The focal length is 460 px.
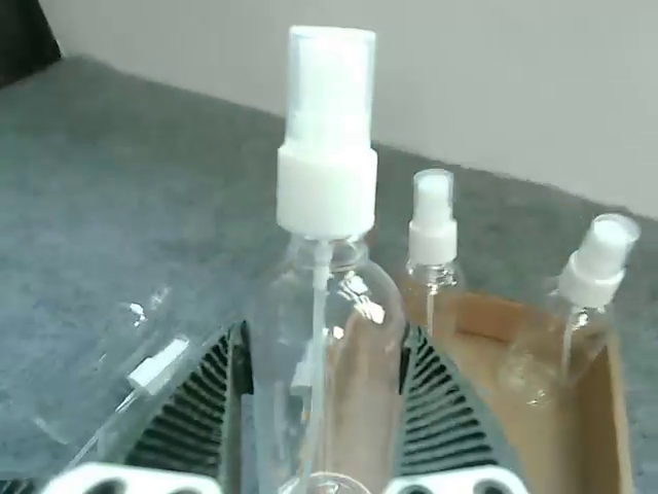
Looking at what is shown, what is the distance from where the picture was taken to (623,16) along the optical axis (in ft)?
1.02

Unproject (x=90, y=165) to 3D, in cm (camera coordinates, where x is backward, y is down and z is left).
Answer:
(-46.0, -8.1, 24.8)

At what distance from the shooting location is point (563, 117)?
0.37 meters

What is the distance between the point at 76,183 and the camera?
442 millimetres

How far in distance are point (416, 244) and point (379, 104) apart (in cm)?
26.1

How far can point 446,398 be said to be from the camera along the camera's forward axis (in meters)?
0.10

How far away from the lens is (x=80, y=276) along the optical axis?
1.199 ft

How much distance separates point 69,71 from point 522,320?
0.61 m

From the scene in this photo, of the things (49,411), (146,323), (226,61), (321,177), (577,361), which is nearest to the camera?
(321,177)

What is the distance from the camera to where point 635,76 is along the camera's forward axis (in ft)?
1.09

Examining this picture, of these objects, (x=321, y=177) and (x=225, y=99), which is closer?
(x=321, y=177)

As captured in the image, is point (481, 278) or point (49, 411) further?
point (481, 278)

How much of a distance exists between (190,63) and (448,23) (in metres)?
0.30

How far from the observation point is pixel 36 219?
0.41 m

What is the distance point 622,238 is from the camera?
189 millimetres

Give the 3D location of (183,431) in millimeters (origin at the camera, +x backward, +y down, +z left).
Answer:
(-83, 33, 28)

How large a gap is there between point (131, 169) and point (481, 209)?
334 mm
